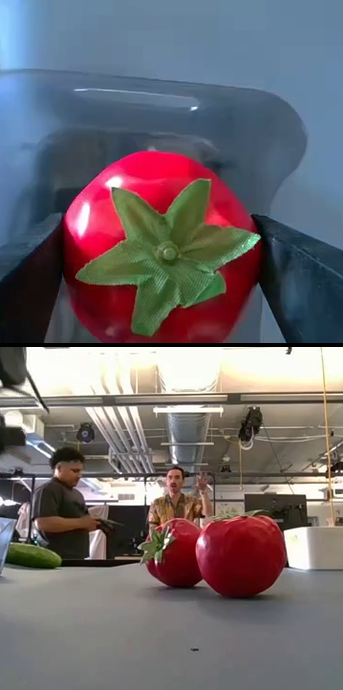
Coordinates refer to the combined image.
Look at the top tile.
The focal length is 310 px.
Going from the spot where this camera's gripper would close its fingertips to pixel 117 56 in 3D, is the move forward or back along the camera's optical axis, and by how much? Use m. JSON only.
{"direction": "forward", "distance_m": 0.102}

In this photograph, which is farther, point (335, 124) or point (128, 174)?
point (335, 124)

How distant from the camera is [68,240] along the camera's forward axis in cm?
8.9

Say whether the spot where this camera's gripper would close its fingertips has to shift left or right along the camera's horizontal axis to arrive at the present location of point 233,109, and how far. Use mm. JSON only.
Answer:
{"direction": "right", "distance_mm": 47}

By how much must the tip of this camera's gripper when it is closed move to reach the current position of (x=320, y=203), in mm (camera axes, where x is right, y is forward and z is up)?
(100, 103, 0)

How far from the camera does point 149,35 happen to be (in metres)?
0.21

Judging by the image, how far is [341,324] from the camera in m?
0.07

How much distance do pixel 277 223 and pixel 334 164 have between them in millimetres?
133

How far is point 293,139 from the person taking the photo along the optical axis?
0.700ft

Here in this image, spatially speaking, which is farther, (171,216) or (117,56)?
(117,56)

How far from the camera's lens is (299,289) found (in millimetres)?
82

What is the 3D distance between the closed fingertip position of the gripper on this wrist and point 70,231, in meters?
0.03

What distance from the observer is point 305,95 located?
214 millimetres

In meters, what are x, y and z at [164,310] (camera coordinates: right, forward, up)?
(-0.002, 0.078, -0.035)

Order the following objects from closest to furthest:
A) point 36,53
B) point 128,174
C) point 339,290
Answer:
point 339,290 → point 128,174 → point 36,53

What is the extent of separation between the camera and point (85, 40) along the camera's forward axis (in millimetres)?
212

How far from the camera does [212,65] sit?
0.697 feet

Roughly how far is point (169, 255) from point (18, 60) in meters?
0.20

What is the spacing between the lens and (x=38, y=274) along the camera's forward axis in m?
0.07

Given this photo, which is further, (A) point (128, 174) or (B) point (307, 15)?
(B) point (307, 15)

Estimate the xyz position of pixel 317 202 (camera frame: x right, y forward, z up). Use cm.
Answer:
(9.3, 21.3, -2.0)

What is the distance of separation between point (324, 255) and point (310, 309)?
1.4 centimetres

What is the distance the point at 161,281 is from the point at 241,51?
0.18m

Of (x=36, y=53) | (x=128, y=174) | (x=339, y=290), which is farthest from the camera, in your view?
(x=36, y=53)

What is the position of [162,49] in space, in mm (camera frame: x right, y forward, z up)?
(-7, 213, 83)

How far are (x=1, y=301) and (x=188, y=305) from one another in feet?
0.15
